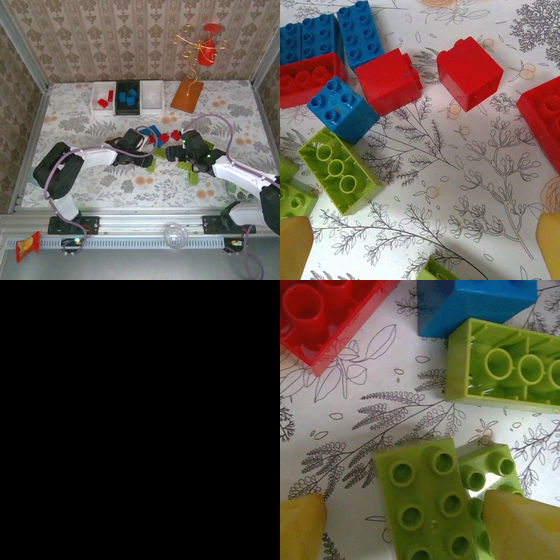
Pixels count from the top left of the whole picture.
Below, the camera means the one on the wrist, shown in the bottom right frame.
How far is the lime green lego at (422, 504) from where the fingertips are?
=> 11 mm
